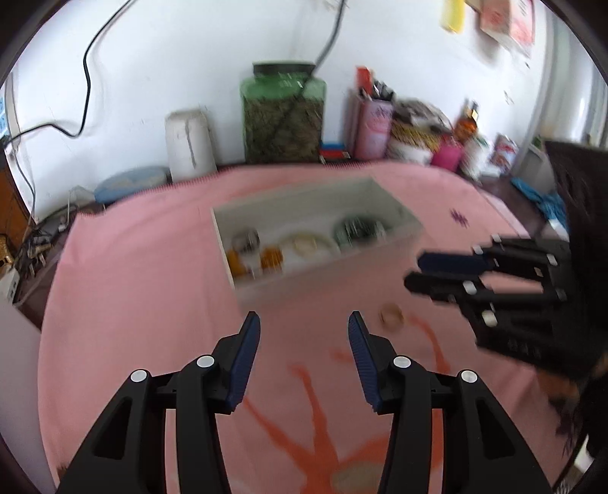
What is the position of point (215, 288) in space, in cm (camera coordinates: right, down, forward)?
(-8.1, 2.7, 19.8)

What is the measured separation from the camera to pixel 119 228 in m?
0.230

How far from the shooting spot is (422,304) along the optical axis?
0.198 meters

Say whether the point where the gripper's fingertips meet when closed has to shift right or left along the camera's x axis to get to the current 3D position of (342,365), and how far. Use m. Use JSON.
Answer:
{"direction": "right", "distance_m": 0.028}

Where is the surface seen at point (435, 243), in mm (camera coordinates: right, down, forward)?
(158, -18, 252)

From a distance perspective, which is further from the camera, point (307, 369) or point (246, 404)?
point (307, 369)

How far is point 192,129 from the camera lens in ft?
0.824

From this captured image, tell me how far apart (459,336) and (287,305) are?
16.3 centimetres

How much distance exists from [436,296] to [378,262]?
3.49 inches

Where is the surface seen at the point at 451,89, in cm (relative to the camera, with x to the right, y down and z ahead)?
(32.7, -37.6, 34.0)

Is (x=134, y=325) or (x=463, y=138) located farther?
(x=463, y=138)

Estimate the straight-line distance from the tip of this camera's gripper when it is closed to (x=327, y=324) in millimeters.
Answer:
58

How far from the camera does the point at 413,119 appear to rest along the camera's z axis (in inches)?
13.07

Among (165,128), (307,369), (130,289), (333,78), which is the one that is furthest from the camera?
(333,78)

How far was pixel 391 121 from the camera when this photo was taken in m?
0.337

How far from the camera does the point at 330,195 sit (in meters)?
0.253

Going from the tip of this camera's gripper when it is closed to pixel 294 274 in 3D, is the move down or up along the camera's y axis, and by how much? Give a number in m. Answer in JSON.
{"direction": "up", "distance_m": 0.024}

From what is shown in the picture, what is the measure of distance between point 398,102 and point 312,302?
40.6 cm

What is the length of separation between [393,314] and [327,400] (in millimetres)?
93

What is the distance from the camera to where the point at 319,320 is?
7.28 inches

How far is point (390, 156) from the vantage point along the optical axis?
0.387m

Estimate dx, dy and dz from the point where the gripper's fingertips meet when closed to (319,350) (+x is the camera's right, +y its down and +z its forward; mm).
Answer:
(11, 35, 37)

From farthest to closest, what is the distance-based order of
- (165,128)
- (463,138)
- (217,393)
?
(463,138) → (165,128) → (217,393)

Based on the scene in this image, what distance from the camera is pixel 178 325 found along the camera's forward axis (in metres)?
0.171

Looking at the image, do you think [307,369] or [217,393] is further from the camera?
[307,369]

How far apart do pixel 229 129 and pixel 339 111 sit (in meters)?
0.193

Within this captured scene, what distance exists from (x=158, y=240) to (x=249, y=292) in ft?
0.517
